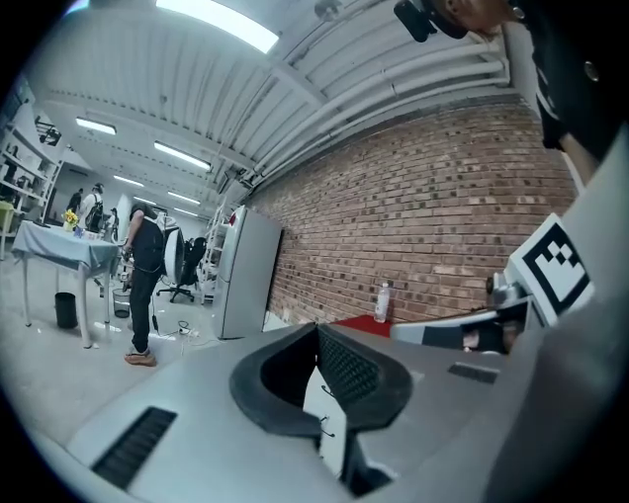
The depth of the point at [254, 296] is 1.63 m.
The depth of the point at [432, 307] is 0.68 m.
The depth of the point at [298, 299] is 1.45 m.
